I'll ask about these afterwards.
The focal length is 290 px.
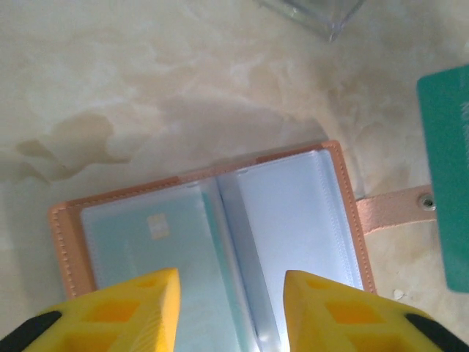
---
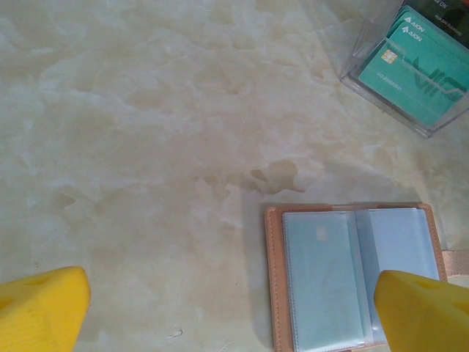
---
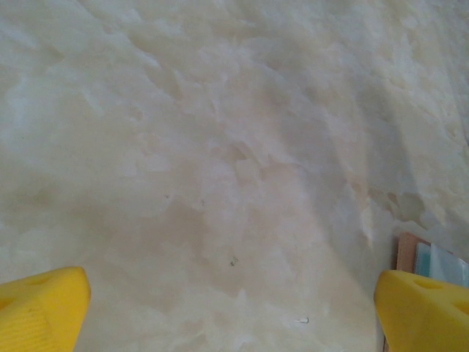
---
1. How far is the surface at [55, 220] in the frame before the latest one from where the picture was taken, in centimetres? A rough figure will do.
18 centimeters
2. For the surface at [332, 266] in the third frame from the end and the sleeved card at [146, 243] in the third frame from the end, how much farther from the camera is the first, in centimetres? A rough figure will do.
3 centimeters
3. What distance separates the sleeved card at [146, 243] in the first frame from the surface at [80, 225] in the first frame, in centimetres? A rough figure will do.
3 centimeters
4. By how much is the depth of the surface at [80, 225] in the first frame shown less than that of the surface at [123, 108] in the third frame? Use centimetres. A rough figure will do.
4 centimeters
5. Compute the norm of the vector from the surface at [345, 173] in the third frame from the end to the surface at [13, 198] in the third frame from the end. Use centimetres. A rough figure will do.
17 centimeters
